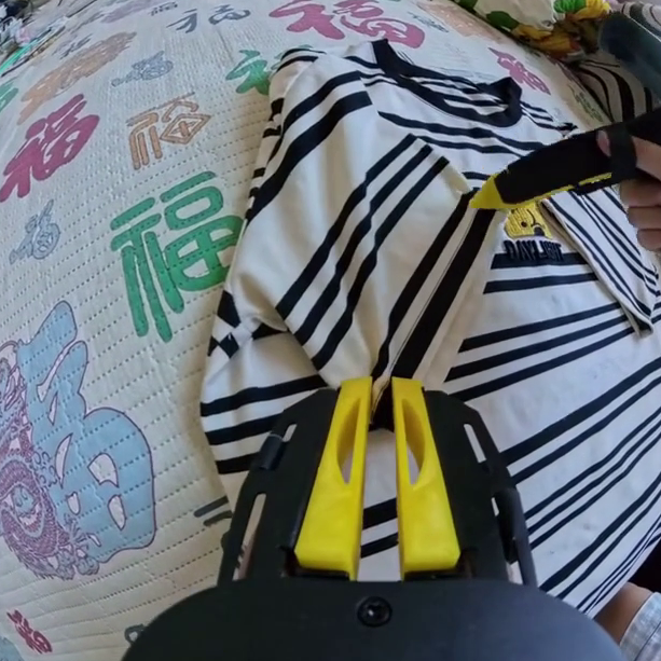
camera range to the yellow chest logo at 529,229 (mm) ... 251
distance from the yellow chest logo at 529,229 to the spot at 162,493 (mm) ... 381
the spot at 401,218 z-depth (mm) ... 232
